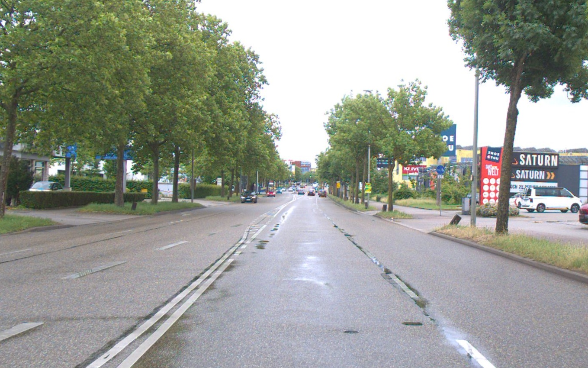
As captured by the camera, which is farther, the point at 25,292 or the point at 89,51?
the point at 89,51

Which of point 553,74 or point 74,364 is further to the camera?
point 553,74

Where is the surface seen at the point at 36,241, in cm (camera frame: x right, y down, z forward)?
(-773, 165, 2147)

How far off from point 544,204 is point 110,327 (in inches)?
2051

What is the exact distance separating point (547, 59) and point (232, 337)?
15429mm

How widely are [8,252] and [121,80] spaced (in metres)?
14.7

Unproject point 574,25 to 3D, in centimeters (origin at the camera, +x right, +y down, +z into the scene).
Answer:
(716, -385, 1751)

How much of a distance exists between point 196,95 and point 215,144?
817 cm

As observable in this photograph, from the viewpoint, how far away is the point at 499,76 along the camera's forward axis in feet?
68.7

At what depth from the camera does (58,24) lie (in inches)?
1095

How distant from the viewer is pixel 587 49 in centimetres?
1867

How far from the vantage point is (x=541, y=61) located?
19204 millimetres

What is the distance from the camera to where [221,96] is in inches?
2027

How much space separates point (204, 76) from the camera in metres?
42.7

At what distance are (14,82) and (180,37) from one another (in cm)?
1514

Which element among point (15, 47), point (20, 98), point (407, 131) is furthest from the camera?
point (407, 131)

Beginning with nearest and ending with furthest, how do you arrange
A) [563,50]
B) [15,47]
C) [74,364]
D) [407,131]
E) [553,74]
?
[74,364]
[563,50]
[553,74]
[15,47]
[407,131]

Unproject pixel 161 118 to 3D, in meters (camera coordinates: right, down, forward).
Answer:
(-8.49, -4.00, 45.51)

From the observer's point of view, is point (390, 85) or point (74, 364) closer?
point (74, 364)

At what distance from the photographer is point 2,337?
295 inches

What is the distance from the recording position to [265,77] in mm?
58505

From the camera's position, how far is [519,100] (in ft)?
67.4

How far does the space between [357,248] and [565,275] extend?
272 inches
